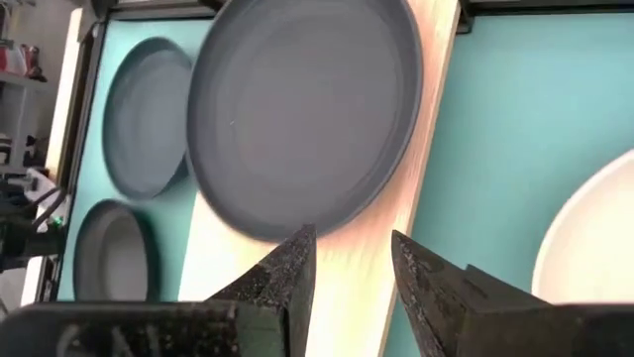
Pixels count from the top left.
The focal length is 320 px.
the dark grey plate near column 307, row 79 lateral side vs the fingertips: left
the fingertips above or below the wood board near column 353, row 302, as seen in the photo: above
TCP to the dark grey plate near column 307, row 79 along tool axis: 15.9 centimetres
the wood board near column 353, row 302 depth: 21.4 centimetres
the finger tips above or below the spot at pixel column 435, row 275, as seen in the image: above
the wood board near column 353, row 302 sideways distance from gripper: right: 1.3 centimetres
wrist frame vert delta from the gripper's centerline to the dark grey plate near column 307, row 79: up: 4.2 centimetres
